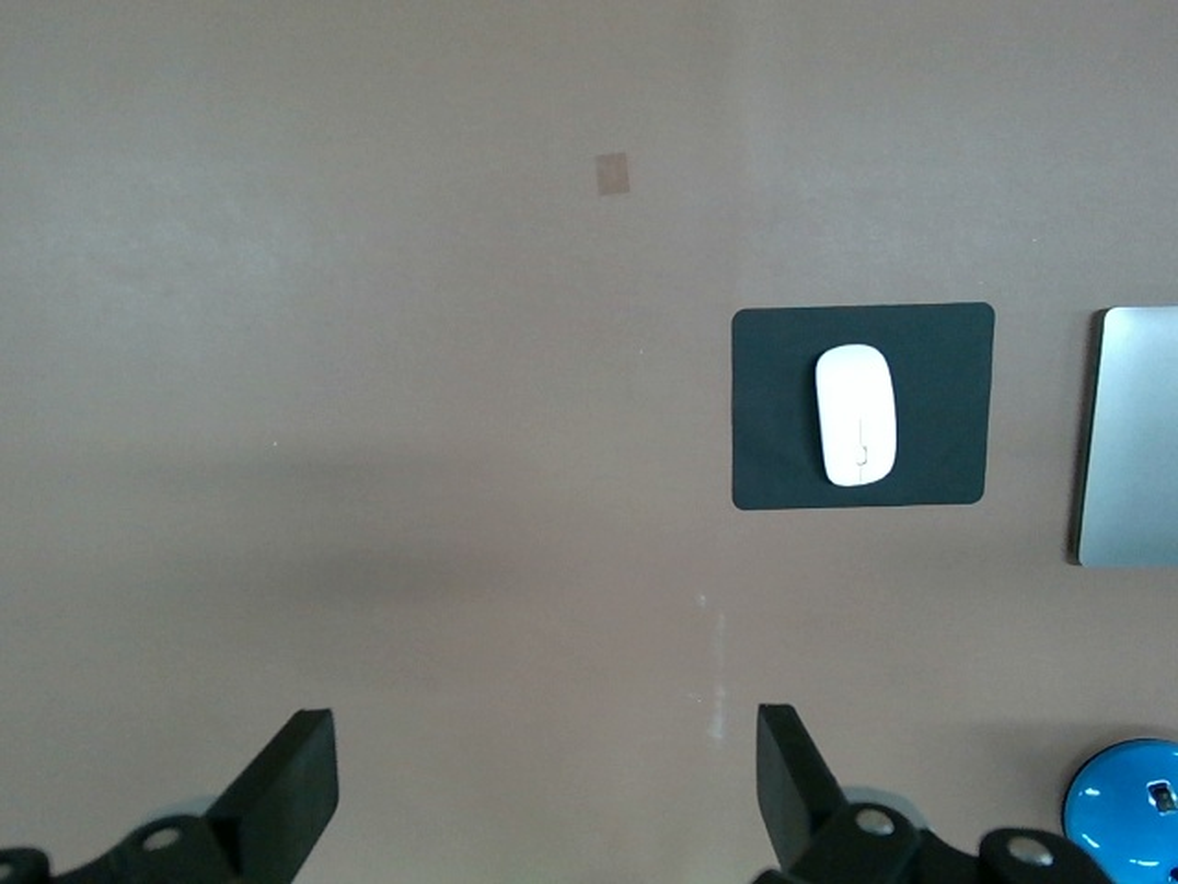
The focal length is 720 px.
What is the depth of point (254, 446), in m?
0.58
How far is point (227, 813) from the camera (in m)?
0.11
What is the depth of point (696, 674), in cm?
61.2
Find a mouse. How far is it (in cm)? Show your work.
Pixel: (853, 376)
Endpoints: (850, 344), (863, 483)
Span in pixels = sqrt((863 - 850)^2 + (483 - 344)^2) = 140 px
Real span ≈ 11.0 cm
Depth = focal length * real span / span in pixels = 720 * 11.0 / 140 = 56.6 cm
